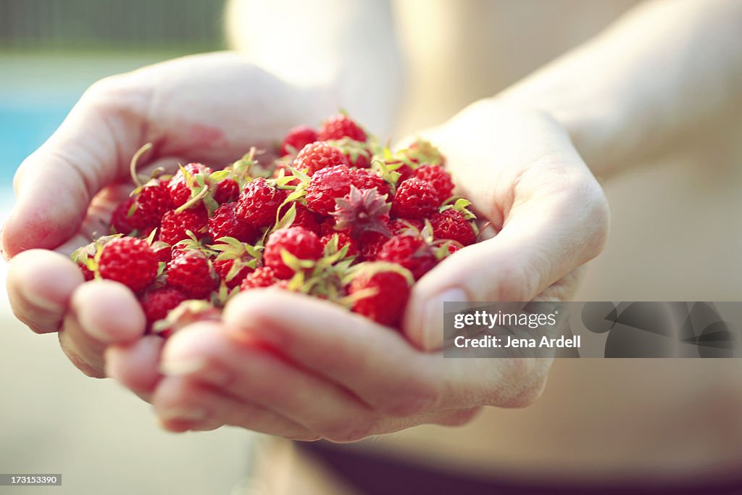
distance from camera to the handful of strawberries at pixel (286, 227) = 27 cm
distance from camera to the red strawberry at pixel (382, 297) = 23 cm
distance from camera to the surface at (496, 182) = 28 cm
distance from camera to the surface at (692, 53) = 36 cm
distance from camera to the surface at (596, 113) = 34 cm
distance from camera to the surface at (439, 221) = 28 cm
